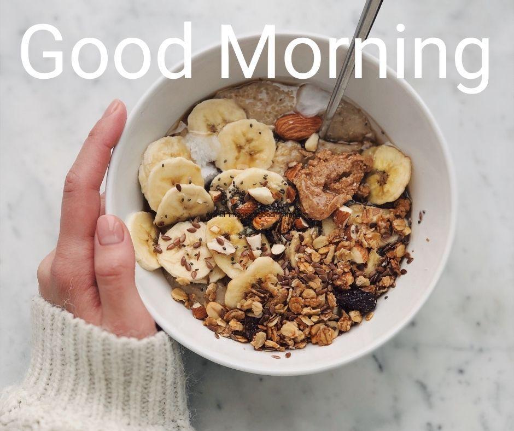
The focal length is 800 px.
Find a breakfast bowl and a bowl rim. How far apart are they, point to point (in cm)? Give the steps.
Breakfast bowl: pixel (398, 130), depth ≈ 39.7 cm
Bowl rim: pixel (406, 318), depth ≈ 36.7 cm
Gap in the image plane ≈ 9.0 cm
Depth gap = 39.7 - 36.7 = 3.0 cm
Total distance = sqrt(gap in the image plane^2 + depth gap^2) = sqrt(9.0^2 + 3.0^2) = 9.5 cm
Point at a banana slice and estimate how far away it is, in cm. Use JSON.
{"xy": [230, 240], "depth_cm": 39.1}
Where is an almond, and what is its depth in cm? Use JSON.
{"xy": [297, 126], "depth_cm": 40.5}
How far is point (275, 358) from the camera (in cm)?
38.1
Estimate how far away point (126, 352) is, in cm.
36.5
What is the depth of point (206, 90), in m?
0.404
